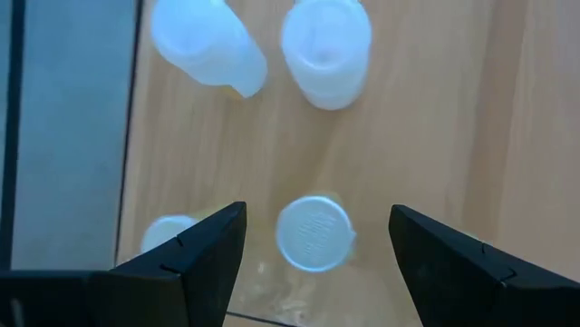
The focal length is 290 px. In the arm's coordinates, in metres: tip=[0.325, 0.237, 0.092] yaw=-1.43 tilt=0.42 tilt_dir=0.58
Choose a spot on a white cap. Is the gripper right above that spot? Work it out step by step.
White cap: at (314, 232)
Spot straight below the gripper: (319, 217)
Offset right in the image ≈ -0.002 m
Offset up in the image ≈ -0.004 m
Image right, in the arm's axes = (cos(yaw), sin(yaw)) = (cos(-1.43), sin(-1.43)) = (0.140, -0.990)
Image up, in the arm's axes = (-sin(yaw), cos(yaw)) = (0.990, 0.140)
Move = offset right * image right + offset up * image up = -0.002 * (0.140, -0.990) + (-0.004) * (0.990, 0.140) = (-0.004, 0.001) m
New position = tip + move = (0.325, 0.237) + (-0.004, 0.001) = (0.321, 0.238) m
Distance to move = sqrt((-0.004)^2 + 0.001^2) = 0.004 m
Lined up (within 0.02 m)? 0.004 < 0.02, so yes
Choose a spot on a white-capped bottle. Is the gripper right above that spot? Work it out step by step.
White-capped bottle: at (327, 31)
Spot straight below the gripper: (319, 217)
Offset right in the image ≈ 0.003 m
Offset up in the image ≈ 0.066 m
Image right, in the arm's axes = (cos(yaw), sin(yaw)) = (cos(-1.43), sin(-1.43)) = (0.140, -0.990)
Image up, in the arm's axes = (-sin(yaw), cos(yaw)) = (0.990, 0.140)
Move = offset right * image right + offset up * image up = 0.003 * (0.140, -0.990) + 0.066 * (0.990, 0.140) = (0.066, 0.006) m
New position = tip + move = (0.325, 0.237) + (0.066, 0.006) = (0.391, 0.243) m
Distance to move = sqrt(0.066^2 + 0.006^2) = 0.066 m
Lined up (within 0.02 m)? 0.066 >= 0.02, so no
